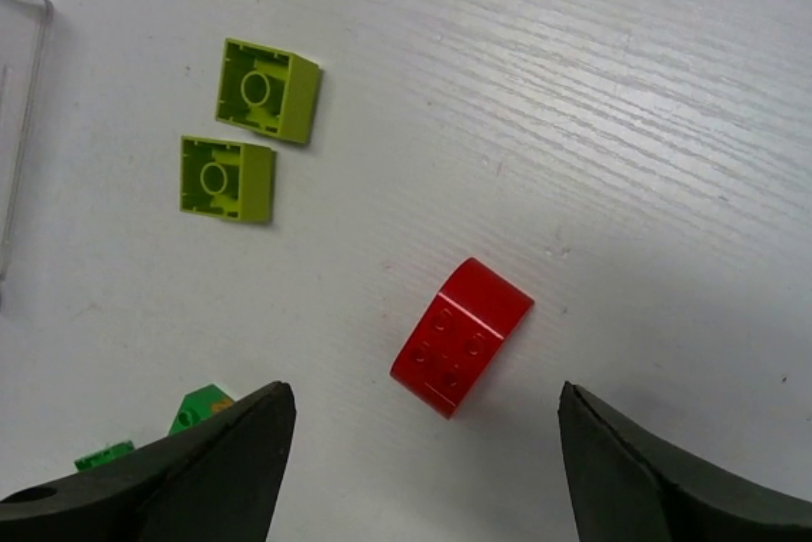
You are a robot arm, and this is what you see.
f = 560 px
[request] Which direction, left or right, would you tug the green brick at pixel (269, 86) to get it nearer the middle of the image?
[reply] right
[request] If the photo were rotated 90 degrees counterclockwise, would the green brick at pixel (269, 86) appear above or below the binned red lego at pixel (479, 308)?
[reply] below
